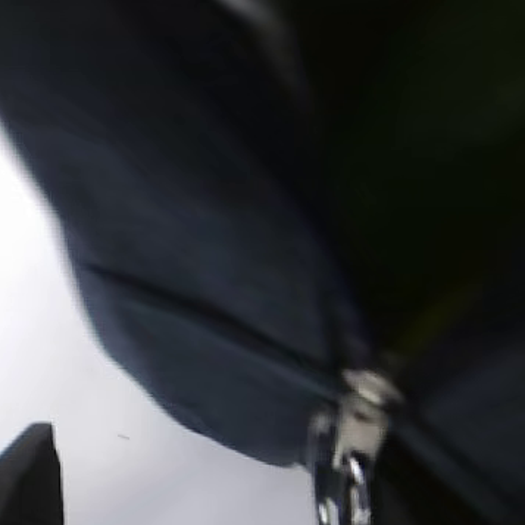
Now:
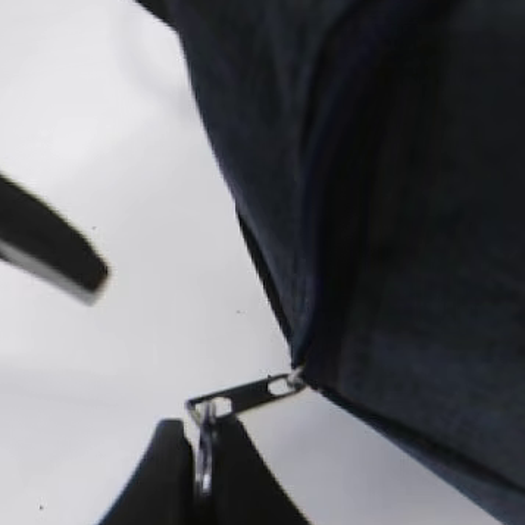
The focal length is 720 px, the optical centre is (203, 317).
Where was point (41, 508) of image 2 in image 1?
out of view
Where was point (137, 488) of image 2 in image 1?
on the gripper
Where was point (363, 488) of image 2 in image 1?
out of view
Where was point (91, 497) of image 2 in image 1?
out of view
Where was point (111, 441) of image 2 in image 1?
out of view
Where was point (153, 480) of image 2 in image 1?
on the gripper
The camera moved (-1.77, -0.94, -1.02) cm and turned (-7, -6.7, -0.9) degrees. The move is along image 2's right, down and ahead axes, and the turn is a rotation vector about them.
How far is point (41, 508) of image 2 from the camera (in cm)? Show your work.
Same point in image 1: out of view, so can't triangulate
Depth ≈ 24.9 cm
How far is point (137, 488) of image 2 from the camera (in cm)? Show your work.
Same point in image 1: it moves with the camera, so can't triangulate
Depth ≈ 9.5 cm
